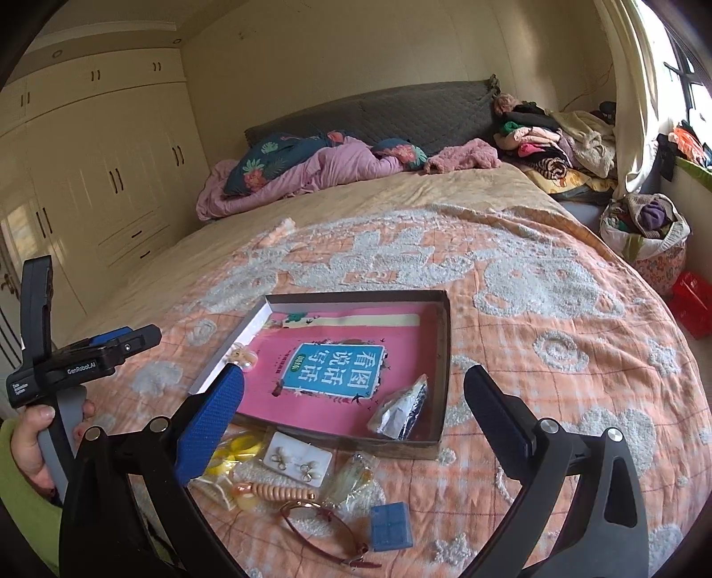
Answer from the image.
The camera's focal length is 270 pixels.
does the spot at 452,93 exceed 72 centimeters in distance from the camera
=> yes
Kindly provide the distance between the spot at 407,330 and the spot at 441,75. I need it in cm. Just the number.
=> 217.1
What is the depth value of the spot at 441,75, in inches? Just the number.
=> 60.5
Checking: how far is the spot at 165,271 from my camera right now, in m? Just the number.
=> 0.945
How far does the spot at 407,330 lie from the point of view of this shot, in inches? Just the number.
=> 14.4
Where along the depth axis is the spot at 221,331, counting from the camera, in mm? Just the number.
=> 457
